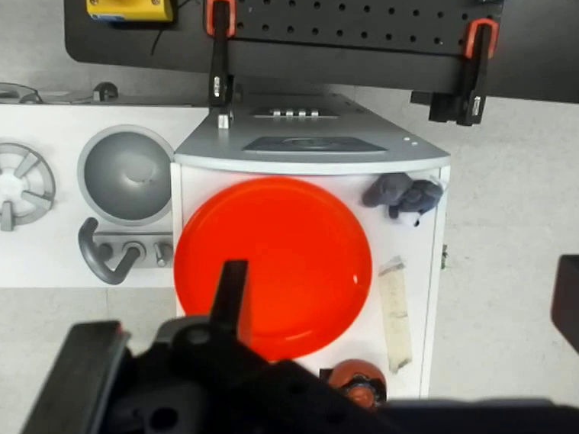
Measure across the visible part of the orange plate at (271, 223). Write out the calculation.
Actual size ≈ 17.9 cm
Edges: (192, 217), (359, 310)
Size in the image = √((359 - 192)² + (310 - 217)²) = 191 px
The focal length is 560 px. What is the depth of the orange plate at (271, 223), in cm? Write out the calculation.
Depth = focal length · actual size / size in the image = 560 · 17.9 / 191 = 52.5 cm
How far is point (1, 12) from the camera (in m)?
1.214
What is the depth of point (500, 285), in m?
1.454
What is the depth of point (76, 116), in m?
0.846
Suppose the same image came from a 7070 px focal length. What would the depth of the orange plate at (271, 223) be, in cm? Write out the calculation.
Depth = focal length · actual size / size in the image = 7070 · 17.9 / 191 = 662.6 cm
